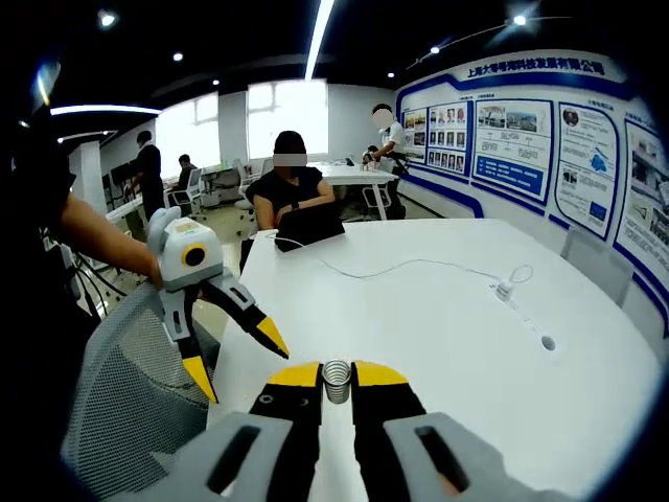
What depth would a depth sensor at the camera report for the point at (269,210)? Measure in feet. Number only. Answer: 3.5
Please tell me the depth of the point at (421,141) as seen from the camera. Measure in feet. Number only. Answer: 10.8
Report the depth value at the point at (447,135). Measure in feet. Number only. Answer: 8.5
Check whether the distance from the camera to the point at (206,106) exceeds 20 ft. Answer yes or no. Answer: no
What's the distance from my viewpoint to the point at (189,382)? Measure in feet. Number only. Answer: 0.8
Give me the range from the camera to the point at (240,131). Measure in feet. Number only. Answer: 12.0
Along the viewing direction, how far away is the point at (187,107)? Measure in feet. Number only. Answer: 10.0
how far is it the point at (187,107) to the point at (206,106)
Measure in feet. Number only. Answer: 1.6
